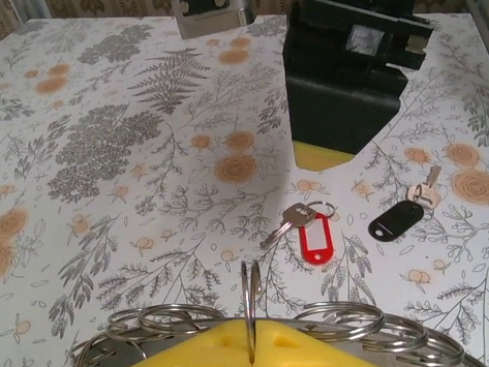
Left or right: where is the black-tagged key relative to the jaws?
right

fingertips to the black-tagged key, forward component along the gripper's axis only (centimeters)? Round it.
about 20 centimetres

